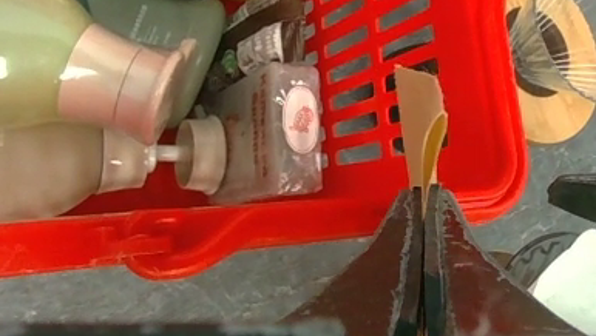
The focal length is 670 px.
1. depth of point <64, 198>
37 cm
2. Tell me the distance from the viewpoint to point <250, 221>.
21 cm
3. Find the distance between point <445, 93> and the camera.
29 cm
4. How far away from the viewer does point <490, 139> sit?
26 cm
5. i need the depth for point <25, 159>
35 cm
6. Need depth of point <246, 37> from the camera.
39 cm
